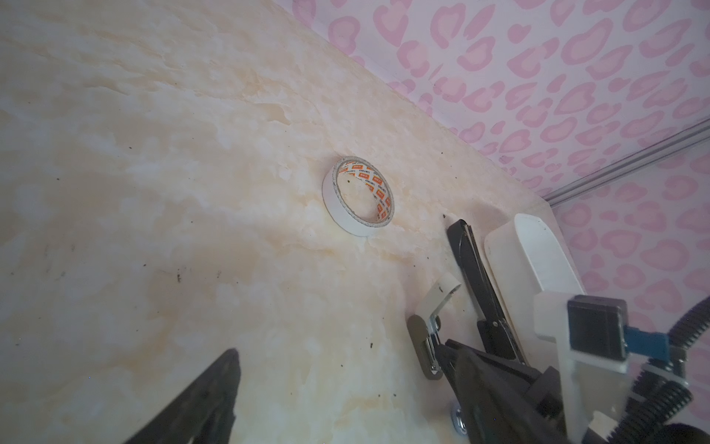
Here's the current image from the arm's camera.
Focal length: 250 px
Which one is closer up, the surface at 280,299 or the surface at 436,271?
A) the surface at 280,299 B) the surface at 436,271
A
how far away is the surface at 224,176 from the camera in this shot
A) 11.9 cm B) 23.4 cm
B
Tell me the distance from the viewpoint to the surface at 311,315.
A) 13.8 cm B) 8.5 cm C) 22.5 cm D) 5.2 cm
C
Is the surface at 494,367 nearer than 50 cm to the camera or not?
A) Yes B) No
A
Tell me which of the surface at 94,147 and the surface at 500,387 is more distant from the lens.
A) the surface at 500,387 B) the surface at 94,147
B
